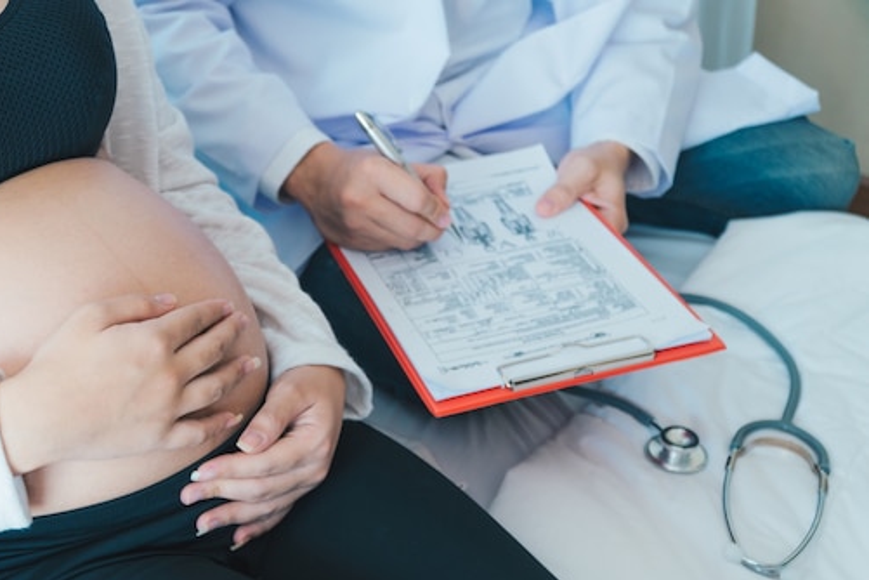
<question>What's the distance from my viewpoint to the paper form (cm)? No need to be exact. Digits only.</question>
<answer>125</answer>
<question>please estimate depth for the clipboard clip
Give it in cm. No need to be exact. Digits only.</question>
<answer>116</answer>
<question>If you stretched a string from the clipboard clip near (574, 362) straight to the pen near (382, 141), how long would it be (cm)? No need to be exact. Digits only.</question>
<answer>25</answer>
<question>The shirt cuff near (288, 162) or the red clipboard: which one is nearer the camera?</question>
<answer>red clipboard</answer>
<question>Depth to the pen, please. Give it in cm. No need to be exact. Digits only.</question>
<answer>127</answer>
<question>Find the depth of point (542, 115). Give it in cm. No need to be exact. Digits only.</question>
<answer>152</answer>
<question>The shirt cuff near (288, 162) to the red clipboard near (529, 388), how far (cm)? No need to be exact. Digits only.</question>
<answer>33</answer>
